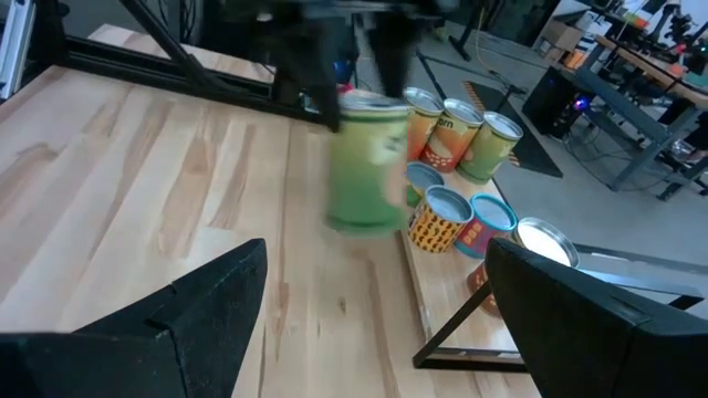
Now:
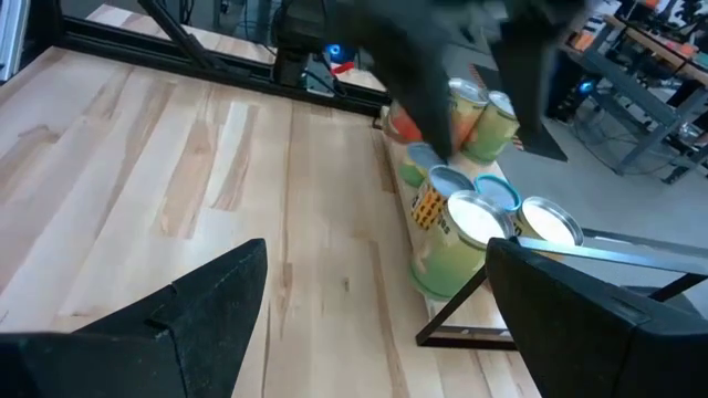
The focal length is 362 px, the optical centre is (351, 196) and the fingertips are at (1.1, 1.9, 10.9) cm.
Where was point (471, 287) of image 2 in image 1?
[471, 306]
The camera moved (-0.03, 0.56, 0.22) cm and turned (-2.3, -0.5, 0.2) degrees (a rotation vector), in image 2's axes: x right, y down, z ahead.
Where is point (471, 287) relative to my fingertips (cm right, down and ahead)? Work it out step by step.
Match in image 1: (471, 306)
Lens distortion: small
With the camera's turn undone = (471, 306) rotated by (2.3, 0.5, -0.2) degrees = (473, 290)
Parallax in y = 290 - 287 = 3 px, too small to triangulate
Estimated depth ≈ 30.6 cm
Right of the camera ≈ 10.3 cm
Down from the camera ≈ 7.8 cm
Offset = (right, down, depth) - fingertips = (10.3, 7.8, 30.6) - (1.1, 1.9, 10.9) = (9.2, 5.9, 19.7) cm
Would the fingertips close on that exact spot? no
